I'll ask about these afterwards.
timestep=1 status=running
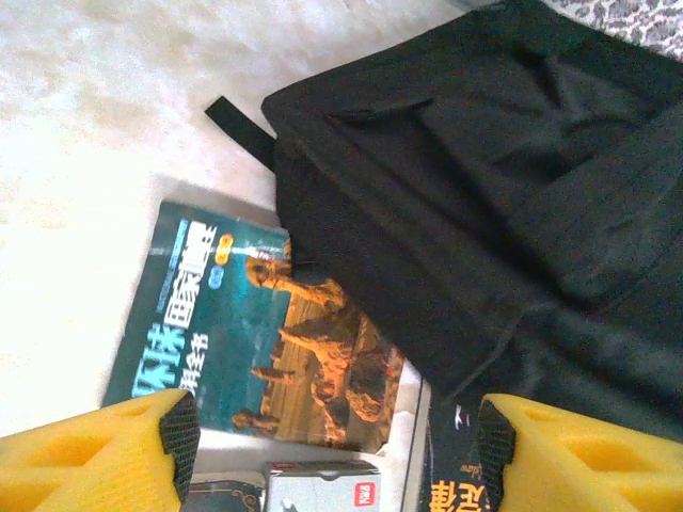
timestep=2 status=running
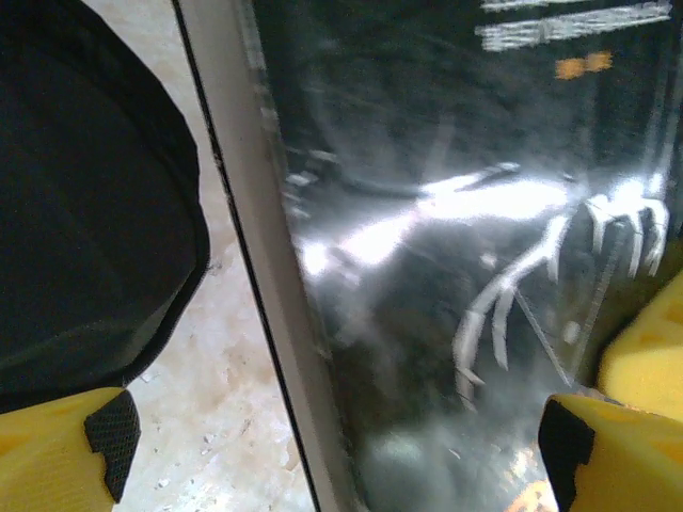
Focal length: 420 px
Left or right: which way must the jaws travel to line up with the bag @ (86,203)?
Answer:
left
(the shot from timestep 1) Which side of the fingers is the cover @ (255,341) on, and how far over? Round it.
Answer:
left 6 centimetres
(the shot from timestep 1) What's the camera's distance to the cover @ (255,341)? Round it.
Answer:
roughly 32 centimetres
